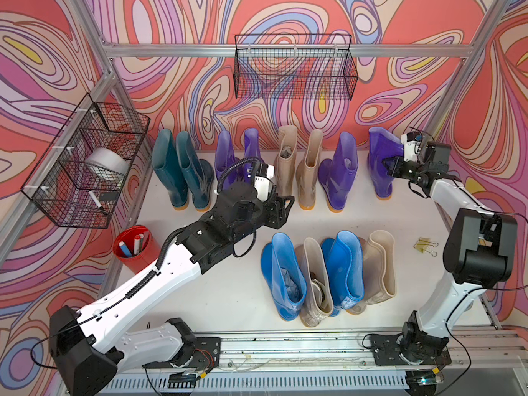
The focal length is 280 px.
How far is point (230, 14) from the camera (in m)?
0.854
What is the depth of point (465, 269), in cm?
51.3
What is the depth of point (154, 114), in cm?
111.9
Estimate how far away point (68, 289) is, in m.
0.766
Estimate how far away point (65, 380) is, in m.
0.410
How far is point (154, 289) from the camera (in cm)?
44.1
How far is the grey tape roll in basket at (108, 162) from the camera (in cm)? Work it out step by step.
Actual size ≈ 11.7 cm
Opposite edges: (88, 155), (129, 170)
Size in the image = √((129 - 88)² + (170 - 155)²) = 44 px
Distance = focal length × actual size / size in the image = 280 × 11.7 / 44 = 74.5 cm
